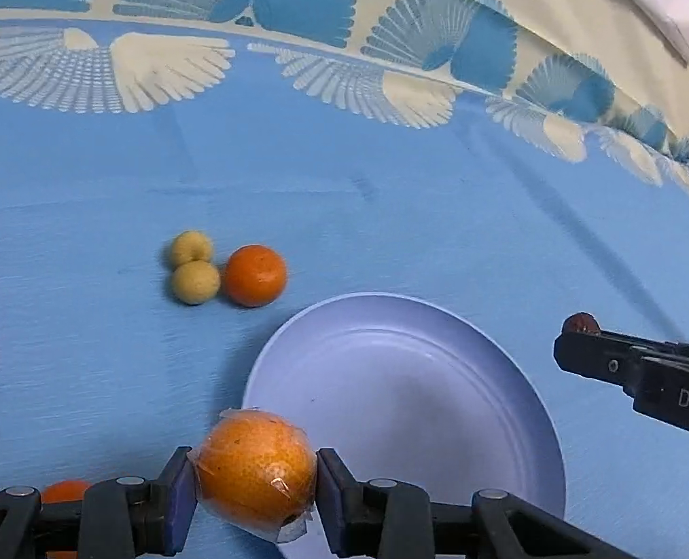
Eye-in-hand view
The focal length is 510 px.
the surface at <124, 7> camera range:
43.6 centimeters
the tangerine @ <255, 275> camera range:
29.8 centimeters
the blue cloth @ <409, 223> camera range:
42.5 centimeters
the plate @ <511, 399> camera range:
31.7 centimeters
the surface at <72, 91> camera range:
38.4 centimeters
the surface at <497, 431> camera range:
30.8 centimeters
